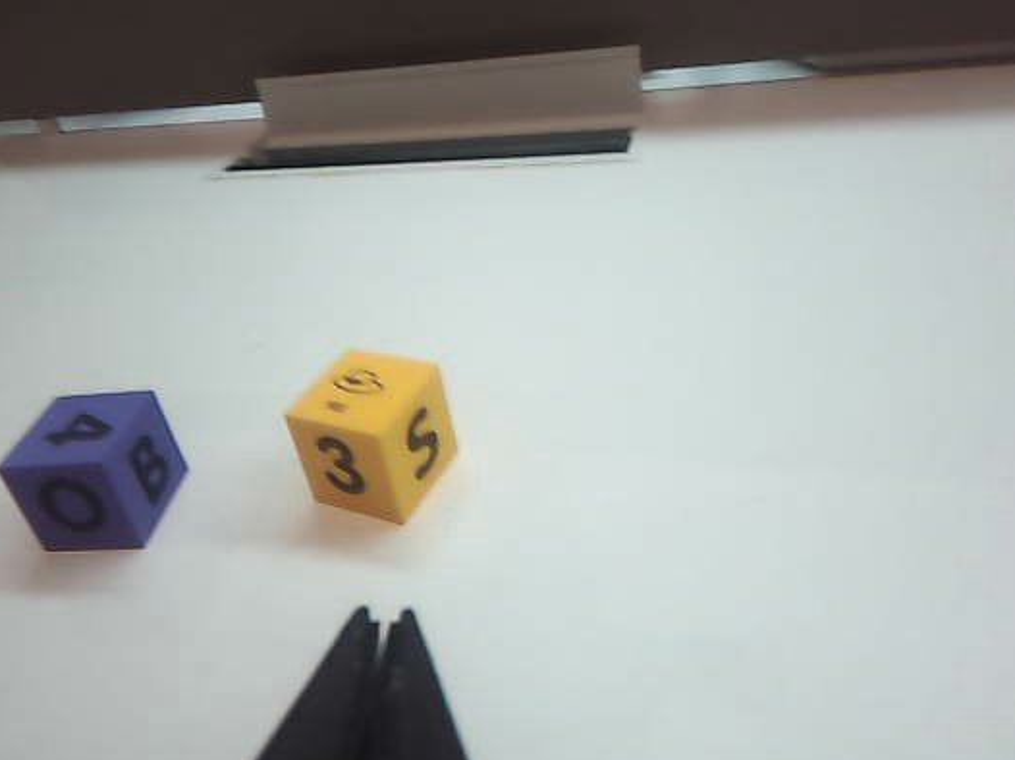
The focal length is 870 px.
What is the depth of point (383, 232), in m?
0.630
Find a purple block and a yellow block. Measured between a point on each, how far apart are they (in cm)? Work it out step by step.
Purple block: at (95, 471), depth ≈ 36.8 cm
Yellow block: at (373, 436), depth ≈ 35.2 cm
Difference in the image plane ≈ 11.9 cm
Depth difference = 36.8 - 35.2 = 1.6 cm
Total distance = sqrt(difference in the image plane^2 + depth difference^2) = sqrt(11.9^2 + 1.6^2) = 12.0 cm
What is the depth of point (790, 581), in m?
0.317
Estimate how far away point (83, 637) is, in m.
0.353
